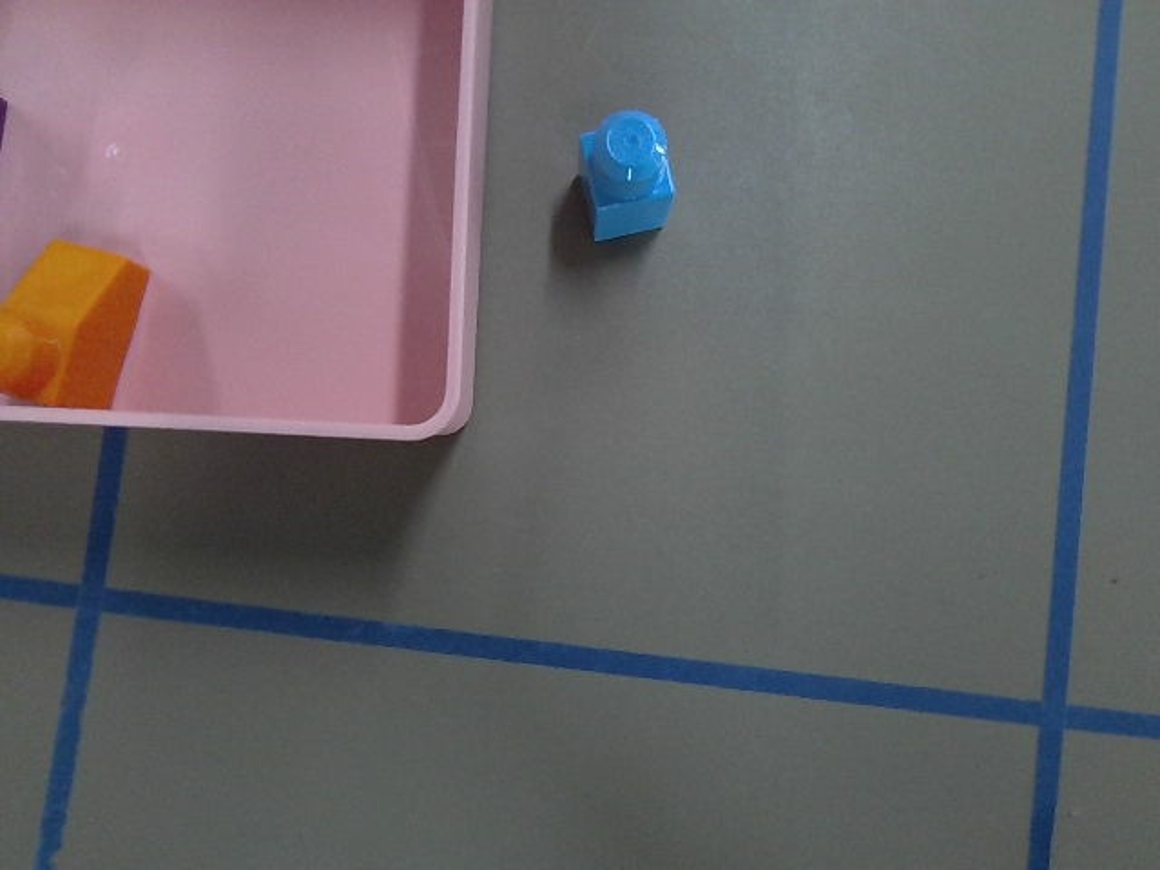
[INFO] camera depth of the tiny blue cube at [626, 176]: 30.3 cm
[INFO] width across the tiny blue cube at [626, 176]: 3.3 cm
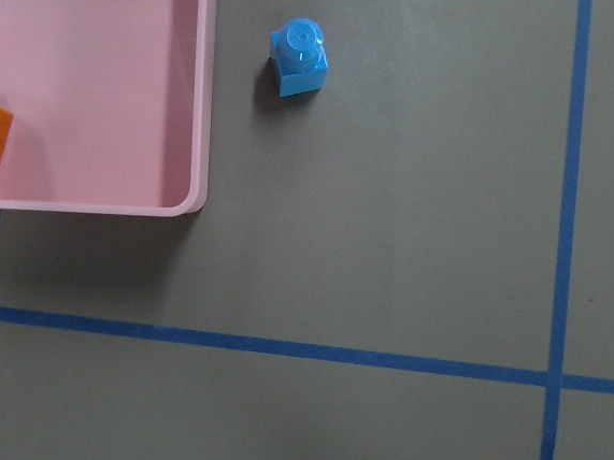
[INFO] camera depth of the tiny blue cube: 29.8 cm
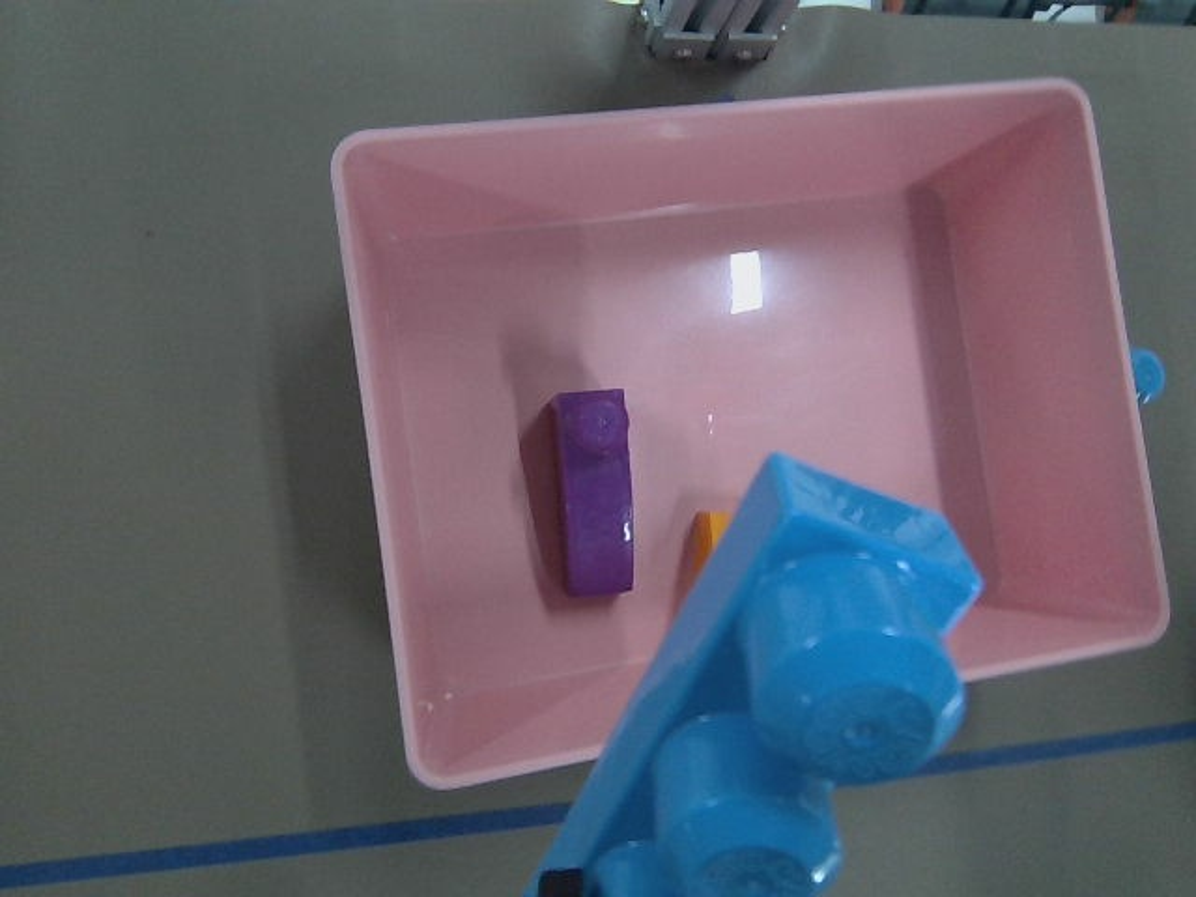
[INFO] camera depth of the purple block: 39.5 cm
